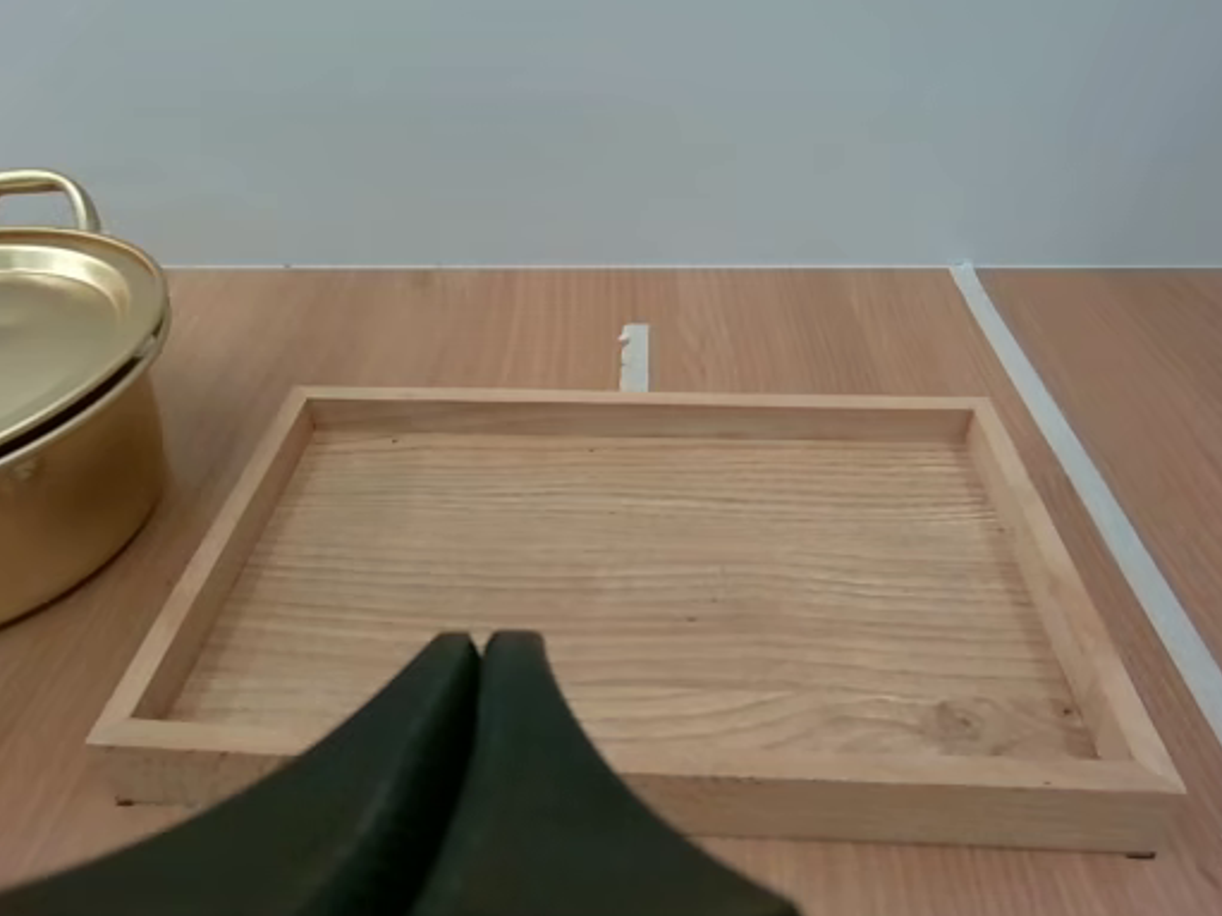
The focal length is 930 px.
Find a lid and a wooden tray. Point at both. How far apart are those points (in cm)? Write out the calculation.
Lid: pixel (13, 321), depth ≈ 30.2 cm
Wooden tray: pixel (814, 613), depth ≈ 27.5 cm
Difference in the image plane ≈ 27.2 cm
Depth difference = 30.2 − 27.5 = 2.7 cm
Distance = √(difference in the image plane² + depth difference²) = √(27.2² + 2.7²) = 27.3 cm
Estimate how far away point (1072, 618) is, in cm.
25.2
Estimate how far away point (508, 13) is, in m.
0.409
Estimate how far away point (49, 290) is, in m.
0.327
